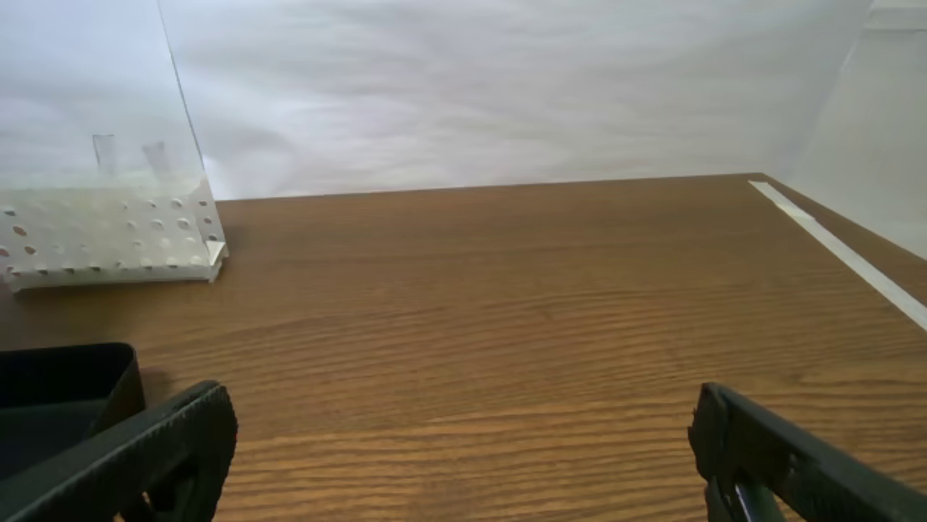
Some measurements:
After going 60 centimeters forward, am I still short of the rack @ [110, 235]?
No.
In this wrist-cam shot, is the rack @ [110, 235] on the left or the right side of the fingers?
Left for the rack @ [110, 235].
